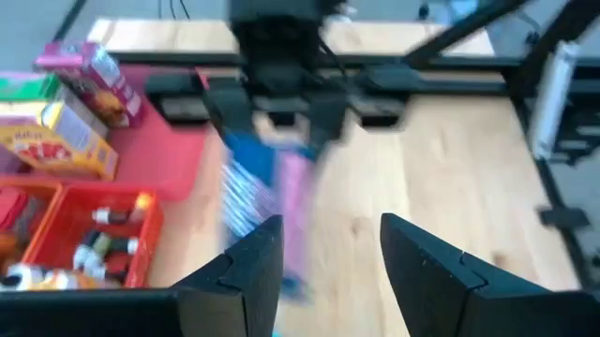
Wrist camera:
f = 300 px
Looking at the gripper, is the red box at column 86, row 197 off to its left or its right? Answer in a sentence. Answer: Relative to my fingers, the red box at column 86, row 197 is on my left.
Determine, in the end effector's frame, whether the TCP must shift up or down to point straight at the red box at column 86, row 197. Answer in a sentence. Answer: For pointing at the red box at column 86, row 197, the required vertical shift in the end effector's frame is down.
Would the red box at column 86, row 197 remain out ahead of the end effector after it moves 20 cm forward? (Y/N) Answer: Y
